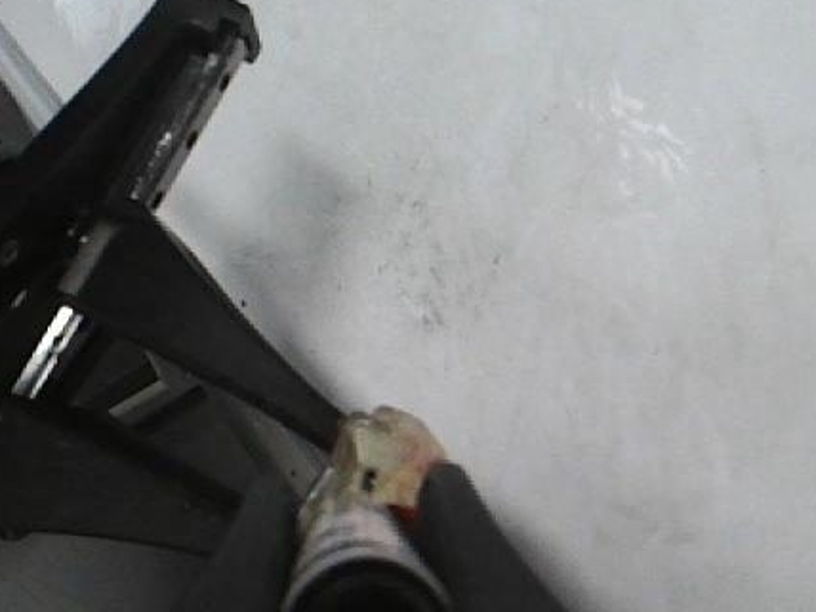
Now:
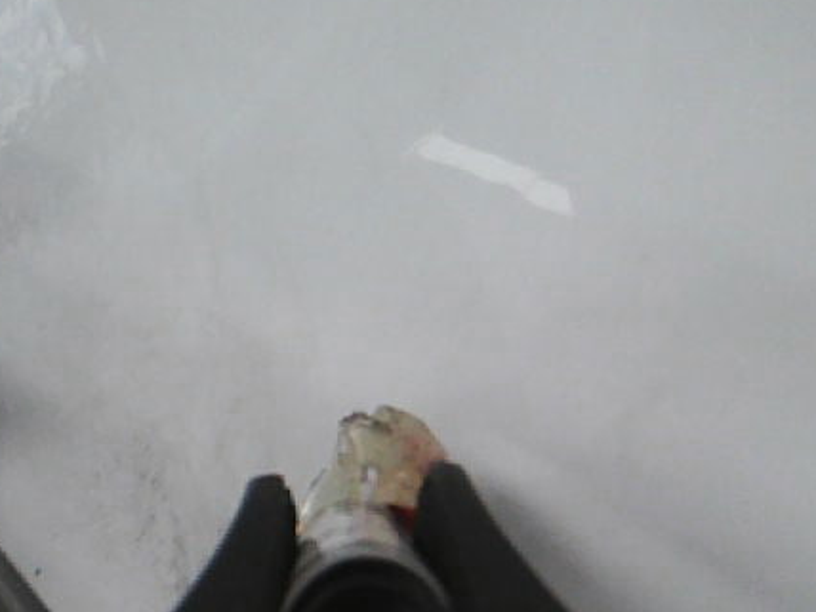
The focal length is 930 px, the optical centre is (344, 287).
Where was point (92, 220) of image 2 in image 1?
out of view
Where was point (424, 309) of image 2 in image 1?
out of view
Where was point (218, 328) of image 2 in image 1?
[544, 19]
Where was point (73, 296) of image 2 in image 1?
out of view
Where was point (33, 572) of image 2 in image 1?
[238, 303]
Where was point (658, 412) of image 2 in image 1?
out of view
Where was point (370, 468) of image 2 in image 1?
moved
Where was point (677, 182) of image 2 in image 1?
out of view
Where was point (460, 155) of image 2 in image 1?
out of view
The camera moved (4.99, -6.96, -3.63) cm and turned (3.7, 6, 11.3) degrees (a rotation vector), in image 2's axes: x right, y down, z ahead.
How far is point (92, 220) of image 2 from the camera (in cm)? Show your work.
Match in image 1: out of view, so can't triangulate
Estimated depth ≈ 31.5 cm
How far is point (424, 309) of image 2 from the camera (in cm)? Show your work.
Match in image 1: out of view, so can't triangulate
Estimated depth ≈ 22.6 cm
